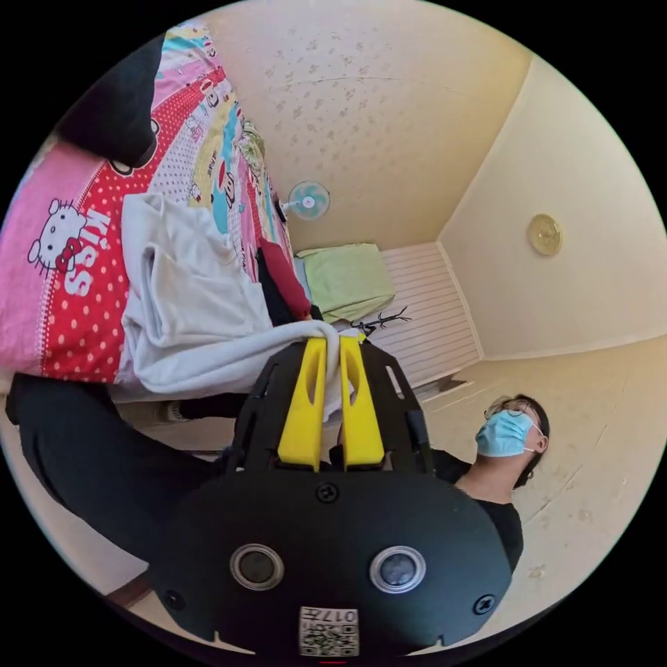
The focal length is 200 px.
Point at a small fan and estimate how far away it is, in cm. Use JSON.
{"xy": [309, 200], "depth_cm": 138.5}
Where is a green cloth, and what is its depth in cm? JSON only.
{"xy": [350, 283], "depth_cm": 245.1}
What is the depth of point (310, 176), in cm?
135.5
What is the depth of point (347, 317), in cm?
256.8
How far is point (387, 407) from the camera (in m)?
0.078
